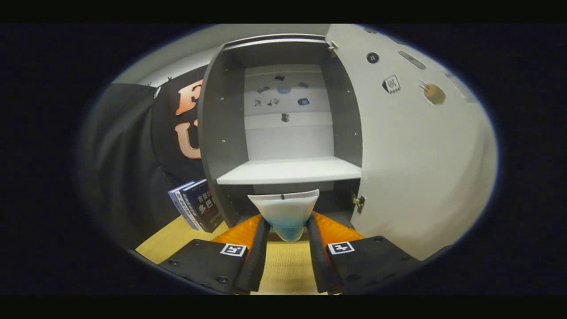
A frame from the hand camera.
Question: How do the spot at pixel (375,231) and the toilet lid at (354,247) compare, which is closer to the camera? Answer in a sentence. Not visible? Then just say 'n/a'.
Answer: n/a

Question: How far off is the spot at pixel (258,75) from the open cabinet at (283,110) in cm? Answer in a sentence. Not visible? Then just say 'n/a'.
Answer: The 3D distance between the open cabinet at (283,110) and the spot at pixel (258,75) comes to 25.5 cm.

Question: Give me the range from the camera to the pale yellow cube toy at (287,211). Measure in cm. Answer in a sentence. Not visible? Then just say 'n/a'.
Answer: n/a

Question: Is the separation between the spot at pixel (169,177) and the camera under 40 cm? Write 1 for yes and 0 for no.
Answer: 0

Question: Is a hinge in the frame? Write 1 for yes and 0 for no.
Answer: 1

